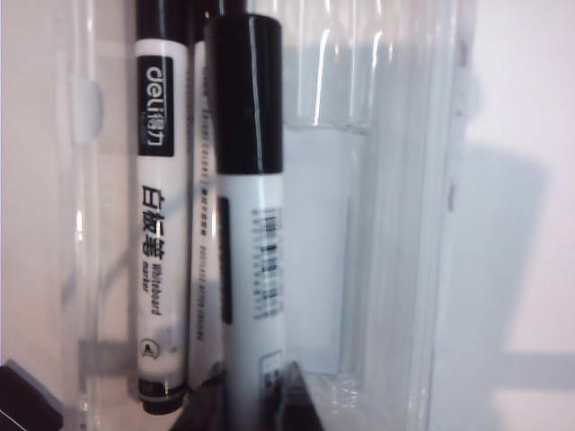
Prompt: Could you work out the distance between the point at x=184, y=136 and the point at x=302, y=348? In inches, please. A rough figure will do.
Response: Around 3 in

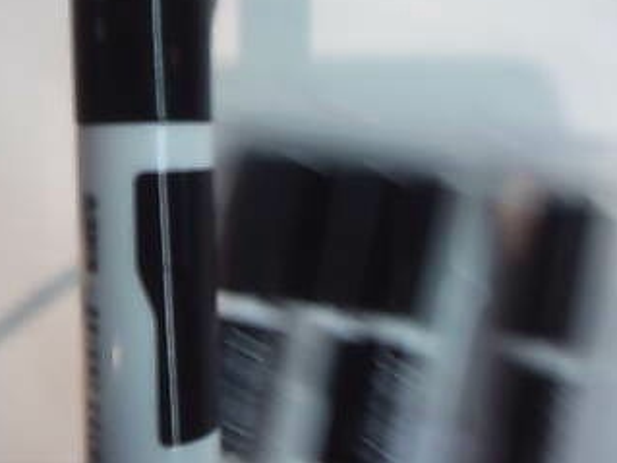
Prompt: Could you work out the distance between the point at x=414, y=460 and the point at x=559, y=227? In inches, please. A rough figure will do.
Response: Around 2 in

